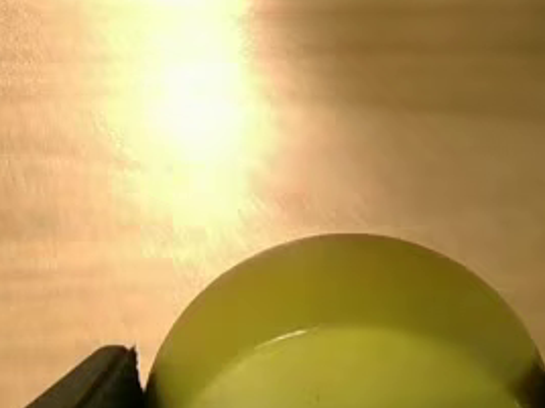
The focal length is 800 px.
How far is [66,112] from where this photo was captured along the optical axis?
6.35 inches

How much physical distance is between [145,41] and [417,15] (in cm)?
5.2

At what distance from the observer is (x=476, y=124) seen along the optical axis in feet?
0.503

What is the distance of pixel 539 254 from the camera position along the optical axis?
16.6 centimetres

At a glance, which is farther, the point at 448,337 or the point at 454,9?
the point at 454,9

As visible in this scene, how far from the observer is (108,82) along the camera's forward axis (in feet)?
0.515

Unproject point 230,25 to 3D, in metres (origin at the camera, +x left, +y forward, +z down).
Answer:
(0.008, 0.149, -0.034)

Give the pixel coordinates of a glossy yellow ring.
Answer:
(336, 378)

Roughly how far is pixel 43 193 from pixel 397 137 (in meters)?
0.075

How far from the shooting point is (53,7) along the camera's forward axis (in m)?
0.150

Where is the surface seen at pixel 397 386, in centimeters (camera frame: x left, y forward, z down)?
(-1.3, 8.5, 1.9)

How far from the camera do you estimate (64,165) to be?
0.167 metres

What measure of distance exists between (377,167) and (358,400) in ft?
0.264

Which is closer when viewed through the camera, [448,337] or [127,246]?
[448,337]

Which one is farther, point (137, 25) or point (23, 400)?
point (23, 400)

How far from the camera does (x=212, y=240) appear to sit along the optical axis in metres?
0.173

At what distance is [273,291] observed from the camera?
9.0cm

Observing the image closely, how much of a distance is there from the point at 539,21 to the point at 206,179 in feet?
0.240
